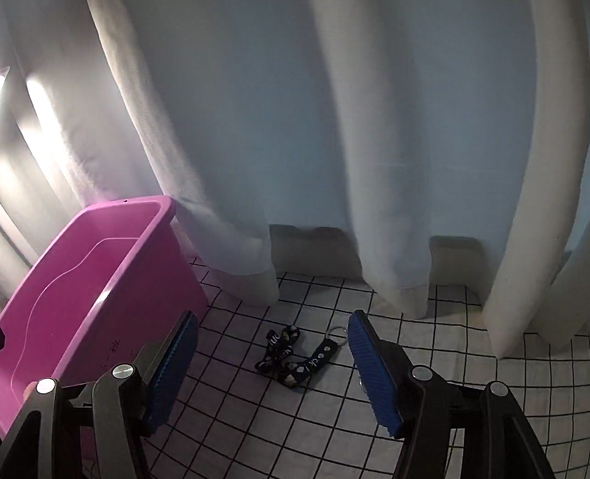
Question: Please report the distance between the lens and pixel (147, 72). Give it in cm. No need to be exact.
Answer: 19 cm

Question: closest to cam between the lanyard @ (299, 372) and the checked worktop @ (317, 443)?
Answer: the checked worktop

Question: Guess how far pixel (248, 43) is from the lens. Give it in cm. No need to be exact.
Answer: 24 cm

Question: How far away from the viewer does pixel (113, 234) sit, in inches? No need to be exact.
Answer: 16 in

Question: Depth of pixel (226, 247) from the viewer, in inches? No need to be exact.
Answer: 14 in

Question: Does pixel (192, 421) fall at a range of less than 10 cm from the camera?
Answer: nope

